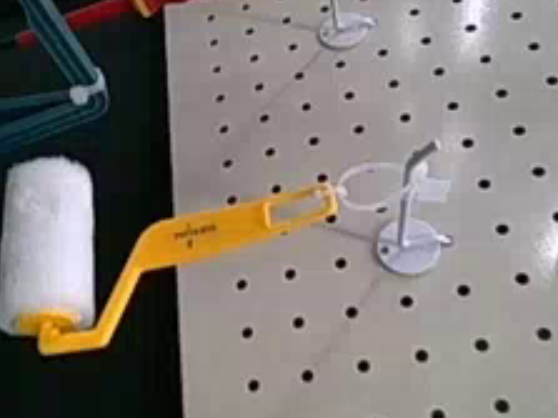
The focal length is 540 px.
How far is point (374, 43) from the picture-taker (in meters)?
0.38

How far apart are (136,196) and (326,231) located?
5.69 inches

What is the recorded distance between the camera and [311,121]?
1.177 feet

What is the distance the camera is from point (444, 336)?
0.908 ft

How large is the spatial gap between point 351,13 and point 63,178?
0.25 meters

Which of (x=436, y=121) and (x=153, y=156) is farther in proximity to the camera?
(x=153, y=156)

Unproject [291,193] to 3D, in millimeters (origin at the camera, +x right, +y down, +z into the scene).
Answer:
(5, -7, 241)

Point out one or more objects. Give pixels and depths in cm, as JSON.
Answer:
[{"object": "paint roller", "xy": [213, 229], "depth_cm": 24.3}]

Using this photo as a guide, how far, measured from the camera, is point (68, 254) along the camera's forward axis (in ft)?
0.77

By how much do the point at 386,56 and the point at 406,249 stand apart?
14.5 cm

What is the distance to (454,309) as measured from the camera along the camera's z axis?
0.927ft

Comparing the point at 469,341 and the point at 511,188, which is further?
the point at 511,188

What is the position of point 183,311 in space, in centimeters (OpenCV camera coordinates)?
(-5.6, 6.0, 31.2)

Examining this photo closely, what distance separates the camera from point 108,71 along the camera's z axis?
0.45 metres

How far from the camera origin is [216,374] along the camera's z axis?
0.29m

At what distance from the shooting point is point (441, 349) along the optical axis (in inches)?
10.80

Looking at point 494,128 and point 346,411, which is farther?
point 494,128

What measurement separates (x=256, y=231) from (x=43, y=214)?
9.7 centimetres
